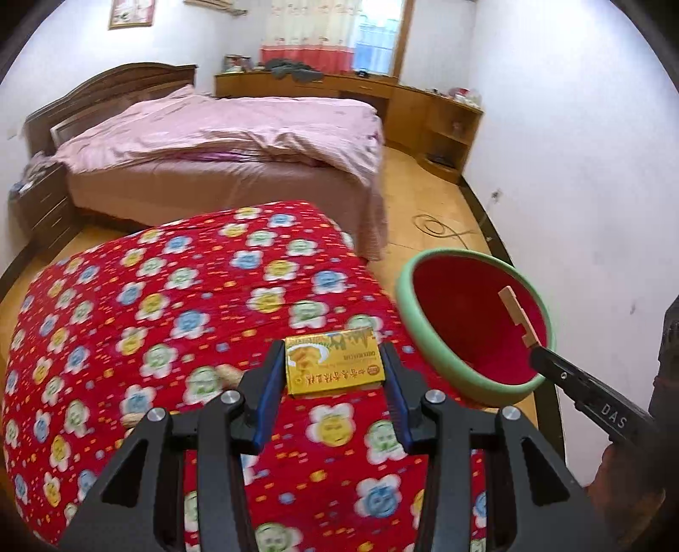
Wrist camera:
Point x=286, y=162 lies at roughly 0.8 metres from the camera.
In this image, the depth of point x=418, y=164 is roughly 2.5 metres.
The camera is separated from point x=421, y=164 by 2.4 metres.
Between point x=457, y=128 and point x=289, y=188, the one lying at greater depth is point x=457, y=128.
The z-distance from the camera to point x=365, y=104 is 1.8 metres.
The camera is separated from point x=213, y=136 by 0.8 metres.
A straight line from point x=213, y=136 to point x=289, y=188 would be 0.4 metres long.
